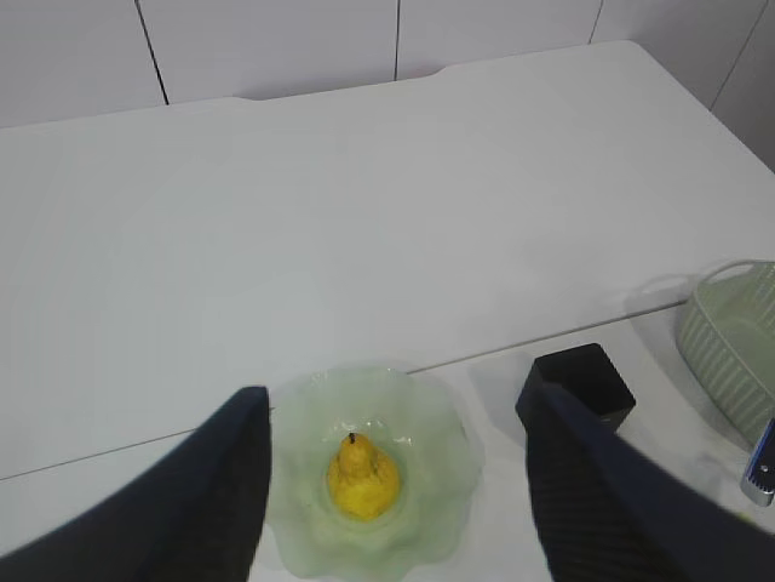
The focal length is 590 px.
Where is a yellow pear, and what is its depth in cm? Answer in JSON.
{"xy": [365, 481], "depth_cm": 55.6}
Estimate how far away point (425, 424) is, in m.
0.630
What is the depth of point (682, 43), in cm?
125.8
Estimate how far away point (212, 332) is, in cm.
72.9
